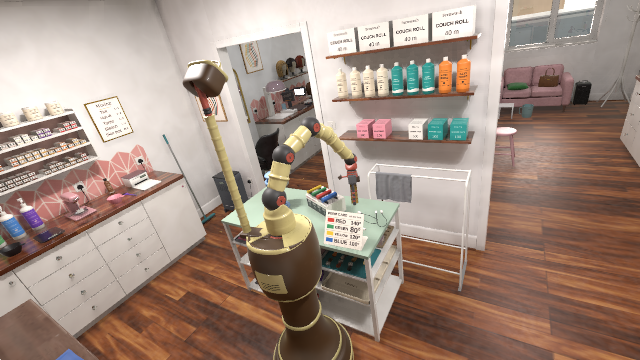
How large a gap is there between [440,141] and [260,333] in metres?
2.055

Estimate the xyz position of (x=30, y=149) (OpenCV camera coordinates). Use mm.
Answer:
(-2547, -268, 2603)

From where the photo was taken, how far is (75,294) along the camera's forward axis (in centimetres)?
252.4

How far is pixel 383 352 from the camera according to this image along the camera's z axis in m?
2.047

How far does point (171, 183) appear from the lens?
3.143 meters

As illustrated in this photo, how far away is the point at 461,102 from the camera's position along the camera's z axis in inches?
88.81

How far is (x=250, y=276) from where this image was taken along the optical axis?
2950 millimetres

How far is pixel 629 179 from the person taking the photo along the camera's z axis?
331.0 cm

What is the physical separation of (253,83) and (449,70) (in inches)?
136.96

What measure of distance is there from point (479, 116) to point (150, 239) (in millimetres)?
3235

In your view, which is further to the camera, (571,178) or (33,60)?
(571,178)

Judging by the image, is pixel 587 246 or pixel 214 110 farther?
pixel 214 110

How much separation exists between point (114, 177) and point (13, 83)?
1.115 m

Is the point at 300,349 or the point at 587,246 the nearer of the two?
the point at 300,349

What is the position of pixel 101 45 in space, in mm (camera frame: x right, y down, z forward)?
(-2202, -1356, 2982)

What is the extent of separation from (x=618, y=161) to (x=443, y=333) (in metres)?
3.496

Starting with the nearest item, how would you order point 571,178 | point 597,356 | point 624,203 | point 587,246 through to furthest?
point 597,356 → point 587,246 → point 624,203 → point 571,178

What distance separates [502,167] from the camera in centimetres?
402.0

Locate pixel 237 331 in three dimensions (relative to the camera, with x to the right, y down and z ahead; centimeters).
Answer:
(-66.9, 122.9, 240.0)

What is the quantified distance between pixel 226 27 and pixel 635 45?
6724 millimetres

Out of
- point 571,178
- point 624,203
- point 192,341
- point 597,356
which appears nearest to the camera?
point 597,356

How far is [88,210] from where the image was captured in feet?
8.963

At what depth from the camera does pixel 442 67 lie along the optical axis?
2.032 m
